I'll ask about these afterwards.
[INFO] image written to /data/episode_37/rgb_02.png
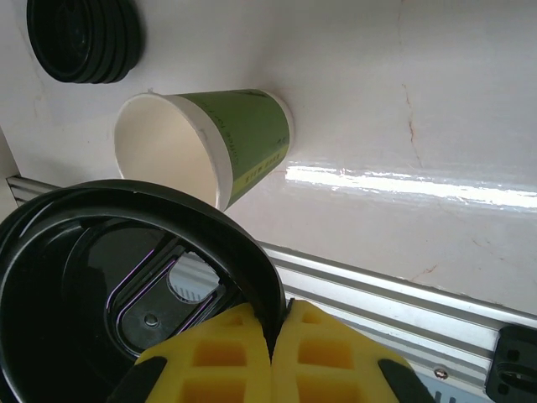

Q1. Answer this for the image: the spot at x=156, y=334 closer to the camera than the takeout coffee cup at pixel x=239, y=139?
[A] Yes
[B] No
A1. A

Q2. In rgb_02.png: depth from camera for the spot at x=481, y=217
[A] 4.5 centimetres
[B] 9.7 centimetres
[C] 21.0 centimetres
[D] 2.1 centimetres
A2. C

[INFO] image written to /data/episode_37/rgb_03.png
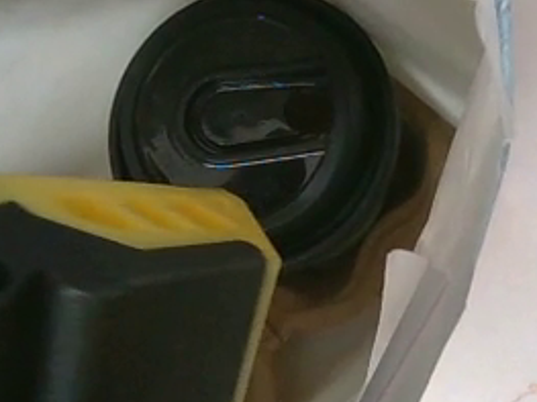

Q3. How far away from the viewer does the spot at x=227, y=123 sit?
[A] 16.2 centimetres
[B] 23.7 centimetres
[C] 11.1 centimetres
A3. B

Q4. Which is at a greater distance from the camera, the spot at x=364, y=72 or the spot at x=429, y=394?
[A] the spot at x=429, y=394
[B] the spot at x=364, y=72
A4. A

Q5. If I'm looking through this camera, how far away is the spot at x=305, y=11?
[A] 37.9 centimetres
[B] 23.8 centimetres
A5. B

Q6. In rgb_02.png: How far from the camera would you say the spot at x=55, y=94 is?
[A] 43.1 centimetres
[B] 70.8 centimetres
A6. A

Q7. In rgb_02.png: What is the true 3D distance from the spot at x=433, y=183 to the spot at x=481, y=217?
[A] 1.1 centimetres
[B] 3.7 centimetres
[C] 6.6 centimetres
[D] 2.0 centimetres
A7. B

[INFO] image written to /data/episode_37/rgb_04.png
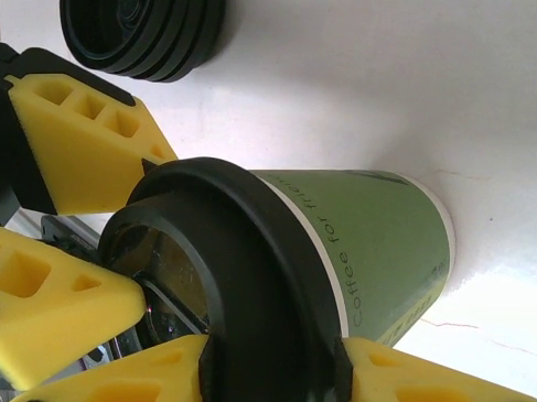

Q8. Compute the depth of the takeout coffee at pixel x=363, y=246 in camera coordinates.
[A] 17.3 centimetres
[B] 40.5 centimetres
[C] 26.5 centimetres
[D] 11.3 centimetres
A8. D

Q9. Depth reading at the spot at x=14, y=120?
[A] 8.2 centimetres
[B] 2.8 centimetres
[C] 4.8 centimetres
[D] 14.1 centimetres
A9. D

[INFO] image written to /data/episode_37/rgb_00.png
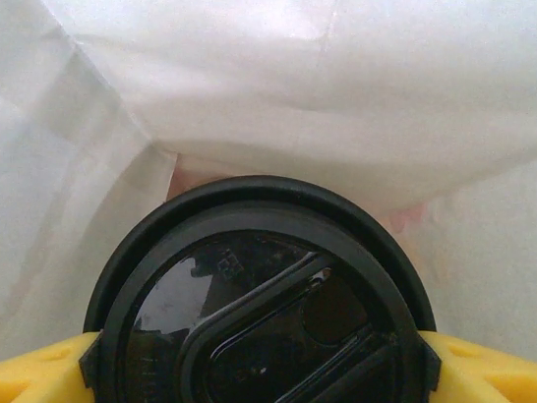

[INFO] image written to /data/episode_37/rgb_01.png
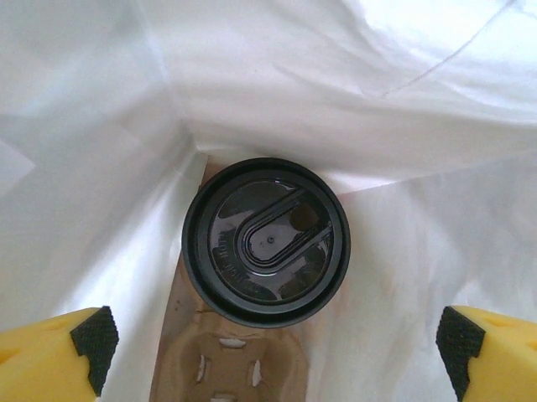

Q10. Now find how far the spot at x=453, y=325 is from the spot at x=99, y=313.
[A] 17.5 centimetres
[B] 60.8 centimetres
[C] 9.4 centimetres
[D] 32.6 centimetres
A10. C

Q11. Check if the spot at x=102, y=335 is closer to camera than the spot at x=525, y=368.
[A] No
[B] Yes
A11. A

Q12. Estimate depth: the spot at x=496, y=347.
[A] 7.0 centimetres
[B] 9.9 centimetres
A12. A

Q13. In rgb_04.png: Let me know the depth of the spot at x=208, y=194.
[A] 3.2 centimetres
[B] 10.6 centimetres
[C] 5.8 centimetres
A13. B

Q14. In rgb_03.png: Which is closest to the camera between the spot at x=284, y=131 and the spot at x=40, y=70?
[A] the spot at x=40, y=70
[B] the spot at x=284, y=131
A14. B

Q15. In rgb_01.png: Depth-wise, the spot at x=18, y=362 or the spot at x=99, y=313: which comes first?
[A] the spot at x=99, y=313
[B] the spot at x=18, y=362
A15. B

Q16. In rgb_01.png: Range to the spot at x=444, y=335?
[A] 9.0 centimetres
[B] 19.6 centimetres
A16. A

